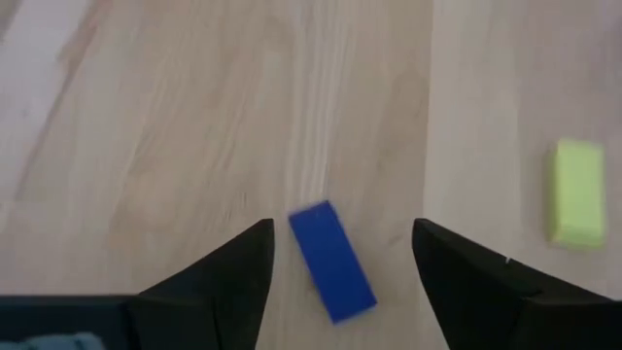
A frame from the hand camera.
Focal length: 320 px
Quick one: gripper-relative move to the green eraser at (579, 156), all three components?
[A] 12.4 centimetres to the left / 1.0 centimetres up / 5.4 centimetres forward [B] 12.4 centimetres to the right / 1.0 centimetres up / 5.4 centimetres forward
B
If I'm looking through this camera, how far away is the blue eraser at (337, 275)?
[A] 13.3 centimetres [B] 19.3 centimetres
A
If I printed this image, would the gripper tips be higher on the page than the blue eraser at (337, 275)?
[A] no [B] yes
B
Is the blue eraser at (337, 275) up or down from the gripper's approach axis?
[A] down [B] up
A
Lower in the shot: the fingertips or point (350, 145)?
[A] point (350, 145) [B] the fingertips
B
